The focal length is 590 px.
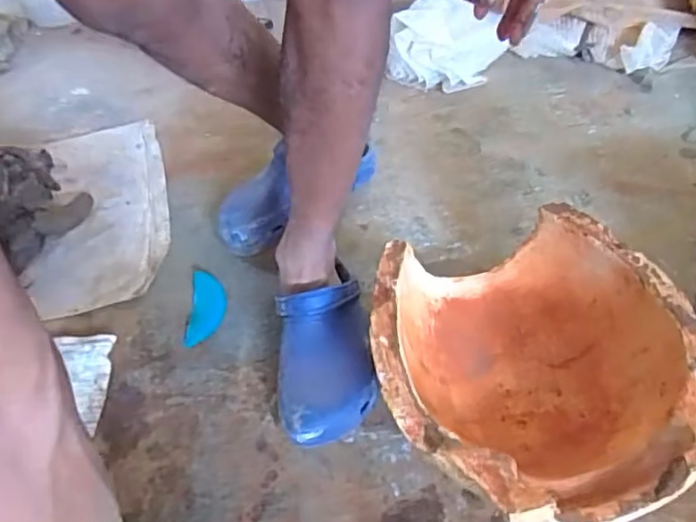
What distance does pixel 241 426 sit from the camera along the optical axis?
684 mm

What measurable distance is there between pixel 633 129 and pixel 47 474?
1.021 metres

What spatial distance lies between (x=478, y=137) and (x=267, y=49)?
465 millimetres

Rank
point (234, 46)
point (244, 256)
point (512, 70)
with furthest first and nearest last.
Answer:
point (512, 70) > point (244, 256) > point (234, 46)

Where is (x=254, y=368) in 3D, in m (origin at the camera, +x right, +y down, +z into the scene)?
(-0.110, 0.130, 0.735)

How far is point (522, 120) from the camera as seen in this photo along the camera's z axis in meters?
1.084

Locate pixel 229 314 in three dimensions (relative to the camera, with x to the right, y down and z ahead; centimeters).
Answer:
(-15.0, 7.0, 79.5)

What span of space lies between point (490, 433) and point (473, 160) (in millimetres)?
524

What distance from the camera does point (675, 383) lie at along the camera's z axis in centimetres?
52.5

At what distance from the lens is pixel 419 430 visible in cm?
49.3

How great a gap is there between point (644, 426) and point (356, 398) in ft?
0.972

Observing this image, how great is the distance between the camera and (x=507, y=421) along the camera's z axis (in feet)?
2.048

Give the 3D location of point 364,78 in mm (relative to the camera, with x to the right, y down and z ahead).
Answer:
(15, -155, 512)

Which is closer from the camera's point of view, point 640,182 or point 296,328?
point 296,328

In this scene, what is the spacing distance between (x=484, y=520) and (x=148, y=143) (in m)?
0.859

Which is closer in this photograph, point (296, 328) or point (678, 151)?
point (296, 328)

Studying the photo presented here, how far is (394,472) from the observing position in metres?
0.620

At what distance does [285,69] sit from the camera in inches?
21.07

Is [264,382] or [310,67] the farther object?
[264,382]

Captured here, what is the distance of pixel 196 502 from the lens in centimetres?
62.6

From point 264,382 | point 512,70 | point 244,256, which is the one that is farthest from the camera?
point 512,70

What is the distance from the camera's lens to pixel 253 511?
24.09 inches

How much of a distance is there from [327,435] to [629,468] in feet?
0.989
